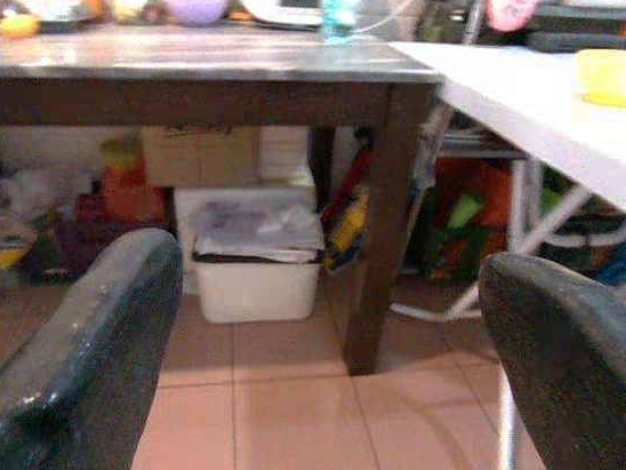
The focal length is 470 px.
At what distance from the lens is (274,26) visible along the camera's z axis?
39.53 inches

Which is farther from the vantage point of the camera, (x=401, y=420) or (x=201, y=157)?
(x=201, y=157)

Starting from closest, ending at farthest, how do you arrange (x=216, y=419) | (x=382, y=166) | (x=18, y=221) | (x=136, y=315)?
(x=136, y=315), (x=382, y=166), (x=216, y=419), (x=18, y=221)

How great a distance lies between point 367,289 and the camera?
37.91 inches

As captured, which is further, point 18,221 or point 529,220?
point 18,221

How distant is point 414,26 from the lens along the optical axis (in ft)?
4.482

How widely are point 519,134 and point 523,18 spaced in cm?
55.0

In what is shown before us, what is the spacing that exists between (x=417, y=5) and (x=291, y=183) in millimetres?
632

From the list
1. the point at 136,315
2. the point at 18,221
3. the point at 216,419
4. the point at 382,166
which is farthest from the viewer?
the point at 18,221

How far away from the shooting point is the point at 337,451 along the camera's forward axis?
93.4 centimetres

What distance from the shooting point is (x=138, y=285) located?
0.249 feet

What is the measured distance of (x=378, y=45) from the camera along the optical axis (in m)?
0.894

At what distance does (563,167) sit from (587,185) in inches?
1.49

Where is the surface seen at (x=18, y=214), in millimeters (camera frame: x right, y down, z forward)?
(-760, -53, 1178)

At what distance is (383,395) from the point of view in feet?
3.456

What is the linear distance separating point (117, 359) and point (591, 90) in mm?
686

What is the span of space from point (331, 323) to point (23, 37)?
0.910 metres

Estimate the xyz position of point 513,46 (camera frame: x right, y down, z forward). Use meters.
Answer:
(0.448, -0.421, 1.043)

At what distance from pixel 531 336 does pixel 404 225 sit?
32.36 inches

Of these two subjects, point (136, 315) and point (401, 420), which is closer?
point (136, 315)

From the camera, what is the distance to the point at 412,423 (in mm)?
997

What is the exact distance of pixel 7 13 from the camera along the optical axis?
81.1cm

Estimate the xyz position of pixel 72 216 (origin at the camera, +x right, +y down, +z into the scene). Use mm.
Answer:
(-673, -51, 1283)
